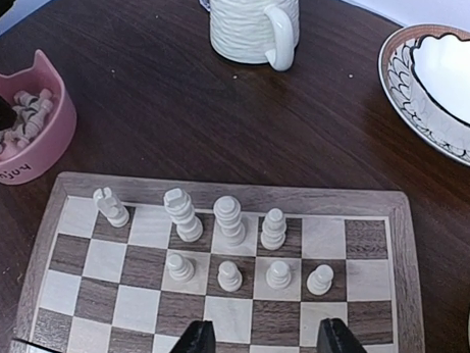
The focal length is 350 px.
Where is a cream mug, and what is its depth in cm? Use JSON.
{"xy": [254, 13], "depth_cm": 31.3}
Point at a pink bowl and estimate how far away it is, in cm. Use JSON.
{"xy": [16, 166], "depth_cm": 26.0}
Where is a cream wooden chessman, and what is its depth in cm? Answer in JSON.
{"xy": [107, 202], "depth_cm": 21.3}
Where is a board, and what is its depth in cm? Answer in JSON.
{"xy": [103, 304], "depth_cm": 20.2}
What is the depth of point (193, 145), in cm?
30.7
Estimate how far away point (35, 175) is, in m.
0.284
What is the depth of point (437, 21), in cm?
39.7
